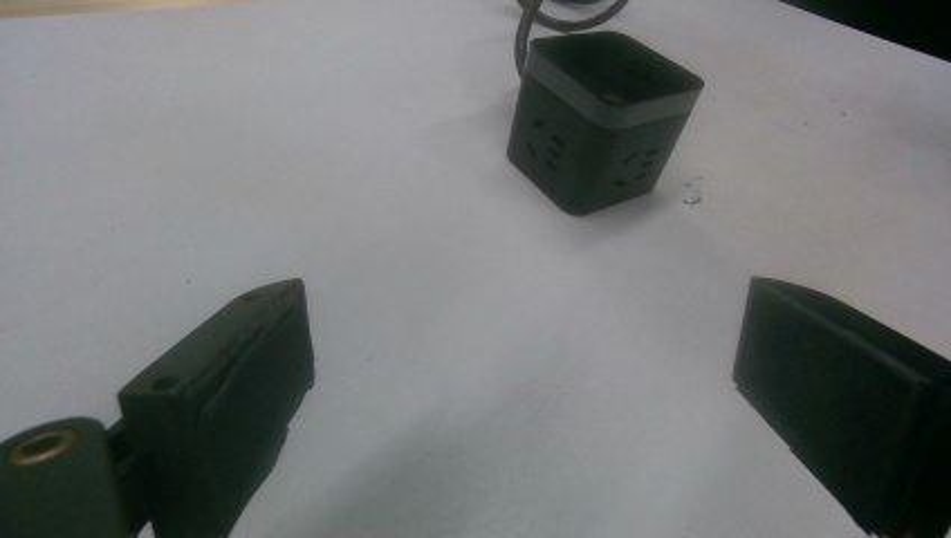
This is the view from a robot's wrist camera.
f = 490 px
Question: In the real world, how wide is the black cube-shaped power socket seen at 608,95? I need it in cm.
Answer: approximately 7.4 cm

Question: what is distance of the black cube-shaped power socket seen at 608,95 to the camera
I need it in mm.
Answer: approximately 184 mm

